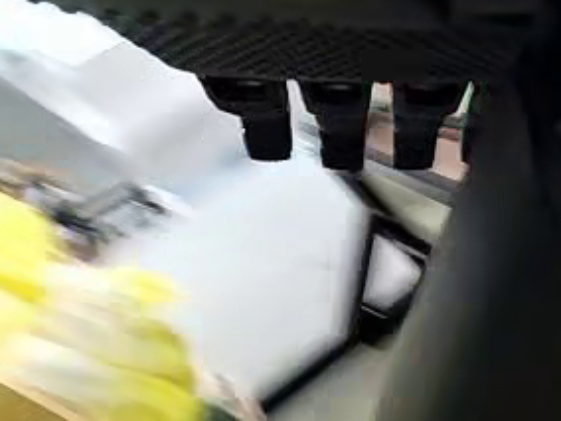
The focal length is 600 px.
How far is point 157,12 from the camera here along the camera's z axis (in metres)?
0.068

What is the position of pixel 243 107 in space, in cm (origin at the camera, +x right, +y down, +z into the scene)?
(-0.8, -2.4, 14.8)

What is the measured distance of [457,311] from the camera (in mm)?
63

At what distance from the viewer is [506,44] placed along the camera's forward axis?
69 mm

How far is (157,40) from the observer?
84 millimetres

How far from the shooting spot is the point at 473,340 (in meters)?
0.061

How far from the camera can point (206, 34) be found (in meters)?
0.080

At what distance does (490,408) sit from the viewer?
0.061 meters

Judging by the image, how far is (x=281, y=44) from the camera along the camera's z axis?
0.271 ft

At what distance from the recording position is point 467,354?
62 mm
